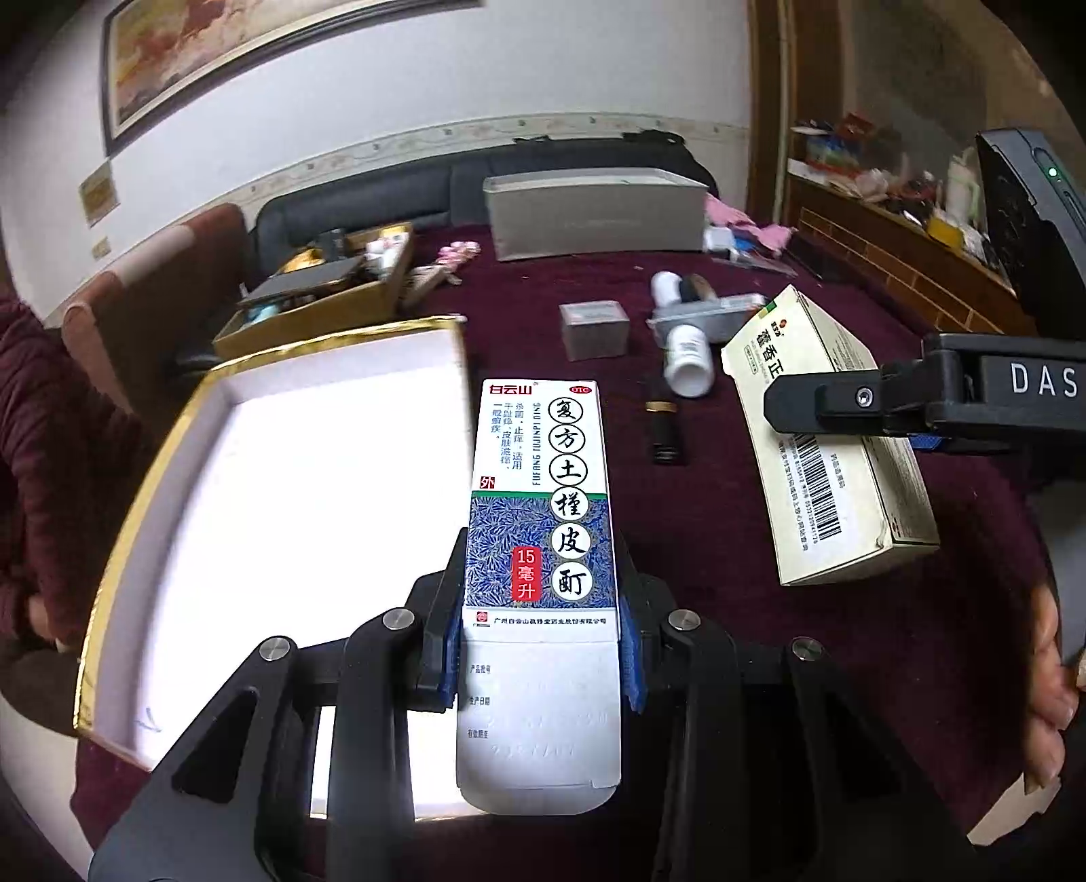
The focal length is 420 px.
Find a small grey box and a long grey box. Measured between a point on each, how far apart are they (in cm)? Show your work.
Small grey box: pixel (594, 330), depth ≈ 30.9 cm
Long grey box: pixel (598, 214), depth ≈ 47.2 cm
Gap across the image ≈ 20.7 cm
Depth gap = 47.2 − 30.9 = 16.3 cm
Straight-line distance = √(gap across the image² + depth gap²) = √(20.7² + 16.3²) = 26.3 cm
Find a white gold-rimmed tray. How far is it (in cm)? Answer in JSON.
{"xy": [272, 489], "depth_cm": 23.2}
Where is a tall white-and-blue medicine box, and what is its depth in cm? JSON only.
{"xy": [540, 516], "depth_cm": 10.1}
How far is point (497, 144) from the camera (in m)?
1.385
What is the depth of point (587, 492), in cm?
10.6
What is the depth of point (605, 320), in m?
0.306
